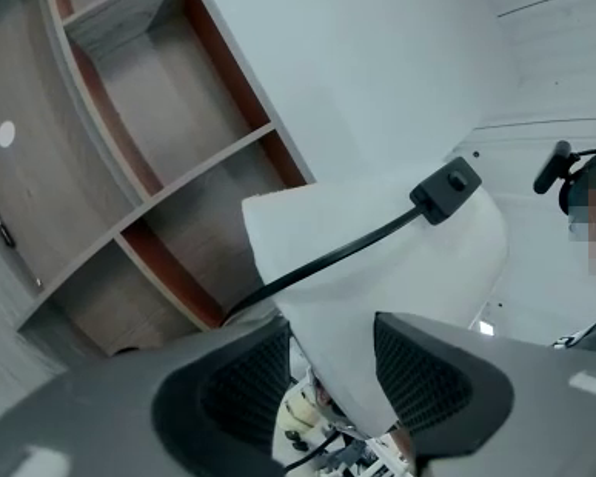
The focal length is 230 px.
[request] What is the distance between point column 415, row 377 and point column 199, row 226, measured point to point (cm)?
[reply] 44.7cm
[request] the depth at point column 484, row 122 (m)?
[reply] 1.277m
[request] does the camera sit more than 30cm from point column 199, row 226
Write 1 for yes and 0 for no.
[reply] 1
